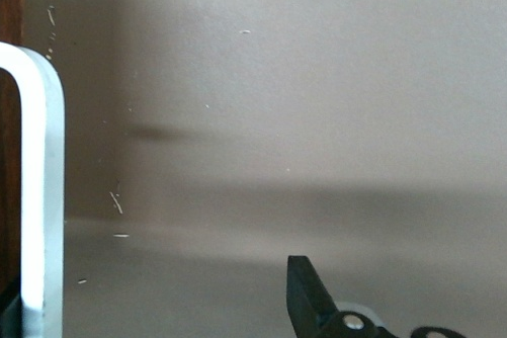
Operator: Side of the handle located at (33,72) with respect to the end effector: left or right?
a: left b: right
Robot: a
